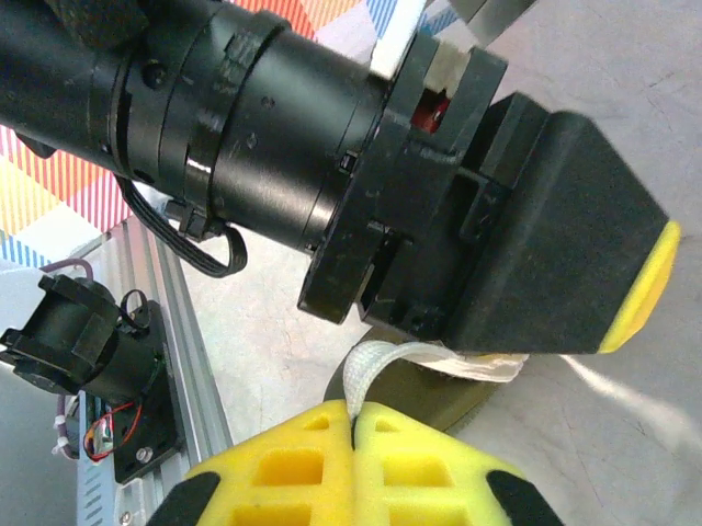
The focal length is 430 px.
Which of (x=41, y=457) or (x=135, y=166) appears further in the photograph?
(x=41, y=457)

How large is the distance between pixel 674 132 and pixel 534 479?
32.1 centimetres

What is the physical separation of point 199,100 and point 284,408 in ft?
1.025

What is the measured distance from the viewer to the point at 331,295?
0.331 ft

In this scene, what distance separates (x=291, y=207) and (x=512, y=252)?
0.054 meters

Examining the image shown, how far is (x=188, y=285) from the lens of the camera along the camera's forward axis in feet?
1.680

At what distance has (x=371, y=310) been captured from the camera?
4.14 inches

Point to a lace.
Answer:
[373, 365]

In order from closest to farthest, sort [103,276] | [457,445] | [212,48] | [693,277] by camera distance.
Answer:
[457,445] < [212,48] < [693,277] < [103,276]

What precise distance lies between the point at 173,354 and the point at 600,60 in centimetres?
55.6

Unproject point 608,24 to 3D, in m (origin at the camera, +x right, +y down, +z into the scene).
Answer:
(0.302, -0.277, 0.492)

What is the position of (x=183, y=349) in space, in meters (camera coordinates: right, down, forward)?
(-0.171, 0.089, 0.453)

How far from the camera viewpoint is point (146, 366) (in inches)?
16.48

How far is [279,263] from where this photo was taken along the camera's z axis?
18.57 inches

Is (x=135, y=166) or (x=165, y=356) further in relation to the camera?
(x=165, y=356)

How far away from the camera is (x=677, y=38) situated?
0.437 m

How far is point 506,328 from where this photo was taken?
0.333 feet

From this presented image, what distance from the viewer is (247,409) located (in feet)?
1.247
